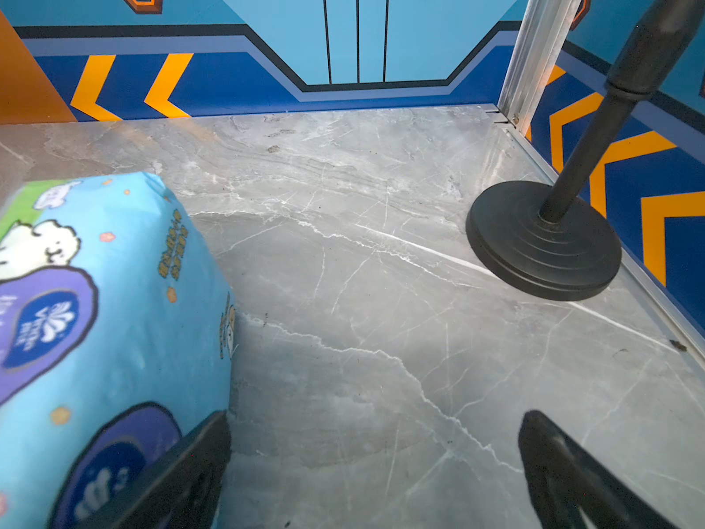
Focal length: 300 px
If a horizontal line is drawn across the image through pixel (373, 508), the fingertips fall above it.
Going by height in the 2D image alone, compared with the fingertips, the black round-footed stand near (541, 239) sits higher.
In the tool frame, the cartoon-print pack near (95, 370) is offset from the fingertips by 0.070 metres left, 0.032 metres up and 0.009 metres back.
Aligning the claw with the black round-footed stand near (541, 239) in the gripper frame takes 0.120 metres right and 0.003 metres up.
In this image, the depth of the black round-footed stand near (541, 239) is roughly 0.218 metres.
